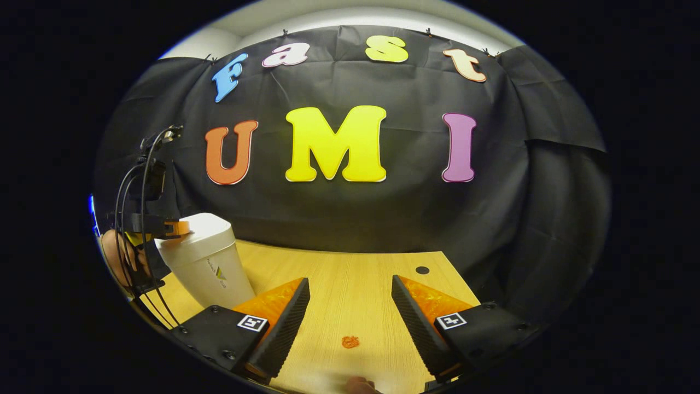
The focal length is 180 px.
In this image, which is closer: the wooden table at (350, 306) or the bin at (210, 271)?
The bin
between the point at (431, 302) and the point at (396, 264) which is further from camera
The point at (396, 264)
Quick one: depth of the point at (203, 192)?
About 65.5 centimetres
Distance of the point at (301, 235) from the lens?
About 67.6 centimetres
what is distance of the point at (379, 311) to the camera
About 38.7 centimetres
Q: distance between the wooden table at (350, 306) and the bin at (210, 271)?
About 37.8 centimetres
